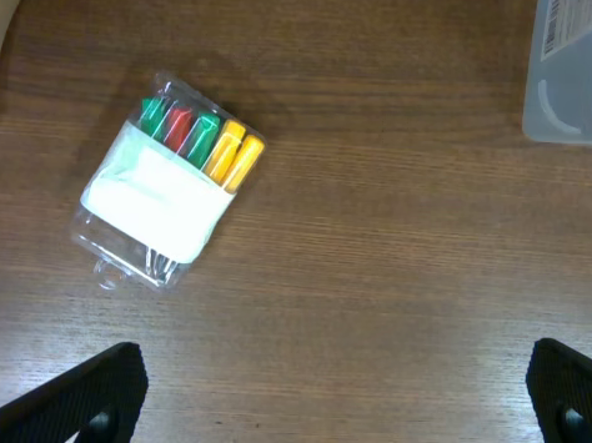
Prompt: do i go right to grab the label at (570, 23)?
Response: Yes

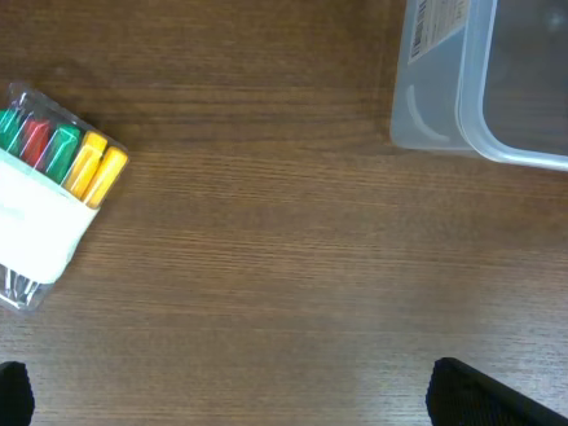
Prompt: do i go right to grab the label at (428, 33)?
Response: Yes

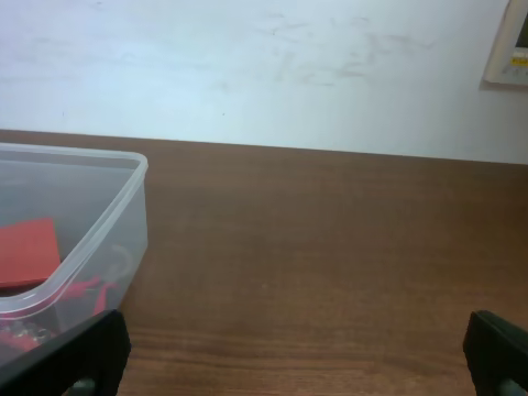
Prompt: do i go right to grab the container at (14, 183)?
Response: No

